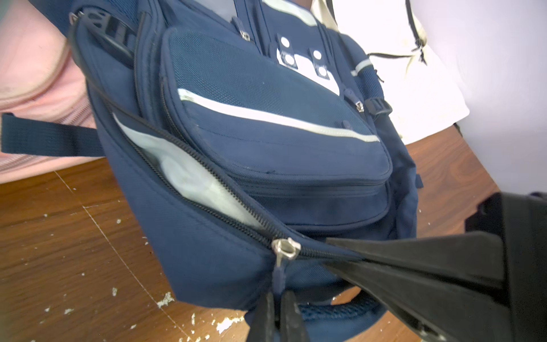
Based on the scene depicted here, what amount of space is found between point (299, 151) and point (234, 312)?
16.4cm

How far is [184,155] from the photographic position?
10.0cm

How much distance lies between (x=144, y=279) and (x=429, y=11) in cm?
73.4

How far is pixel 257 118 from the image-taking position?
0.147 m

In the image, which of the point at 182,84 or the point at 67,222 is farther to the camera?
the point at 67,222

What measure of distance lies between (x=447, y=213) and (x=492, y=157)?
0.227m

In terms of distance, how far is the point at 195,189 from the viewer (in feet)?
0.333

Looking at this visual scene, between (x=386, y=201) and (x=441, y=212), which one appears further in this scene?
(x=441, y=212)

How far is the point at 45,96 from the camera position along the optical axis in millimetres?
150

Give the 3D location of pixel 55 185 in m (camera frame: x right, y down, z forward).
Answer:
(-0.205, 0.008, 0.180)

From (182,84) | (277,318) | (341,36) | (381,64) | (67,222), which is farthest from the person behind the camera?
(381,64)

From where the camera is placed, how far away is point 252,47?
230mm

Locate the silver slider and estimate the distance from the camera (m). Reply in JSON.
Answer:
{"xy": [286, 248], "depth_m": 0.094}

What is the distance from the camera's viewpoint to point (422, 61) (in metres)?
0.437

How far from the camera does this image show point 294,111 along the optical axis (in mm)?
174

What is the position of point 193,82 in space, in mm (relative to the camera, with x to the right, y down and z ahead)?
(-55, -61, 132)

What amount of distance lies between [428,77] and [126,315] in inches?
24.65

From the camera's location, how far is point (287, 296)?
0.084 metres
